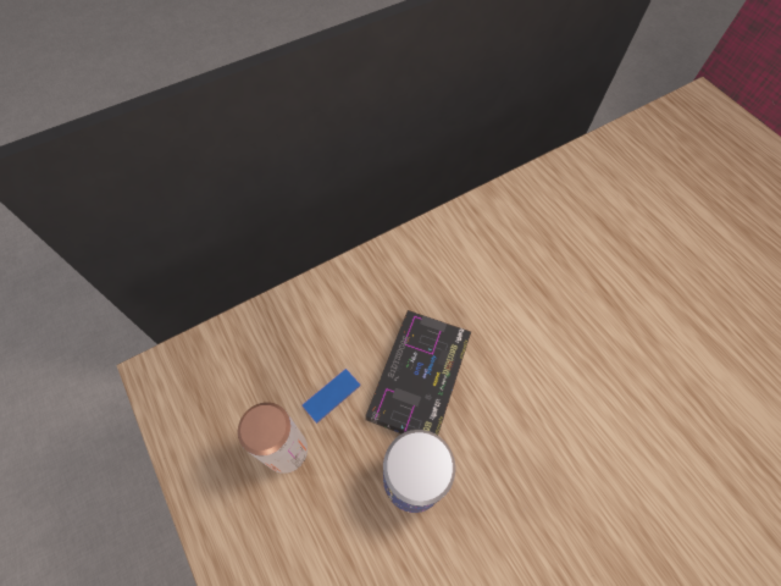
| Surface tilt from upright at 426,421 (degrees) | 90 |
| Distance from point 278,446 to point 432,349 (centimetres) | 25 |
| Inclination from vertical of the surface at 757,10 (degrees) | 0 |
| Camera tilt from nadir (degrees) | 28 |
